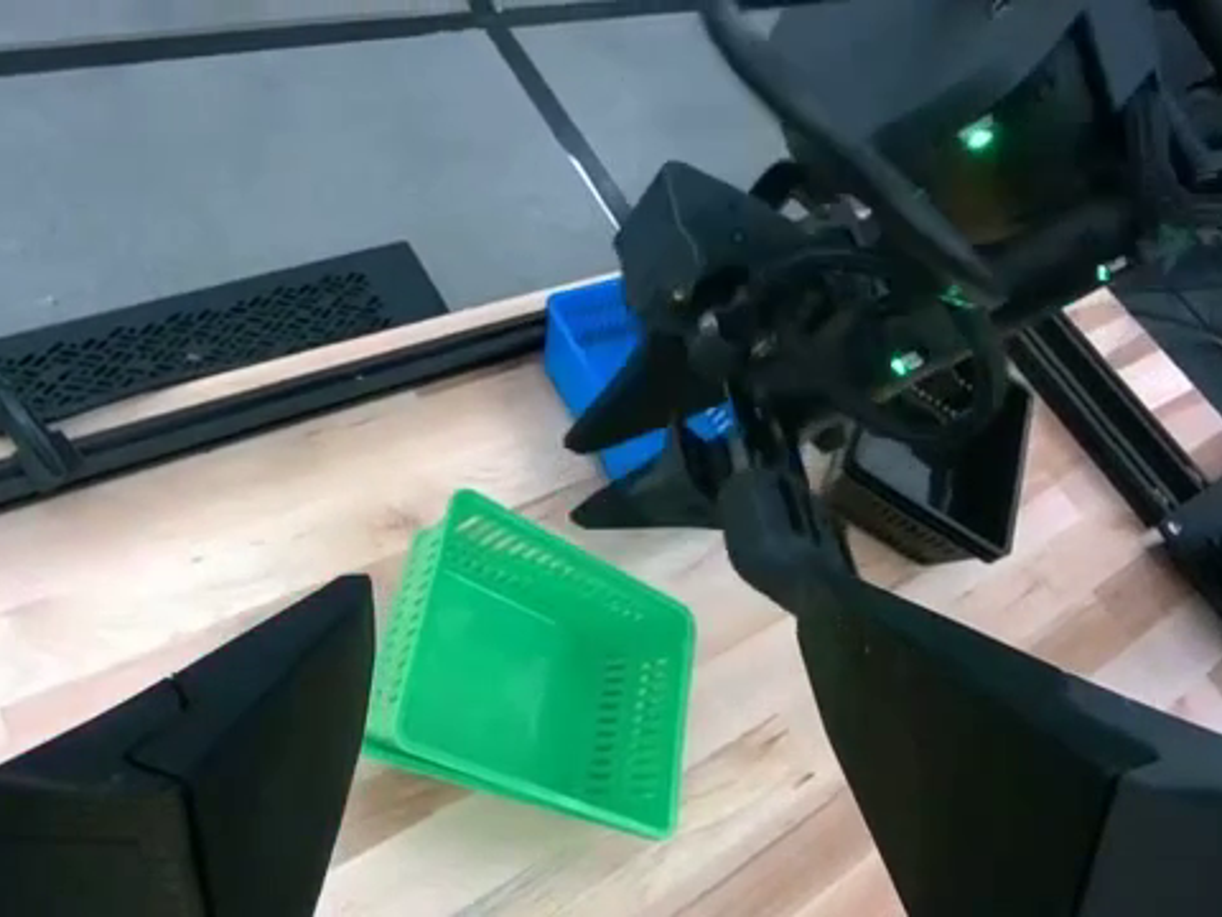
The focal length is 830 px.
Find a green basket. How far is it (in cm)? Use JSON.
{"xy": [535, 645], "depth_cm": 44.4}
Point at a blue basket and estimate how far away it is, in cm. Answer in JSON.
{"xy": [596, 329], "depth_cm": 55.9}
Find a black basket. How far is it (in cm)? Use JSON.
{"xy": [887, 497], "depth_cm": 51.6}
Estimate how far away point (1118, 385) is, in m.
0.700
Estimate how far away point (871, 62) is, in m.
0.206
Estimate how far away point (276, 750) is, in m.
0.073
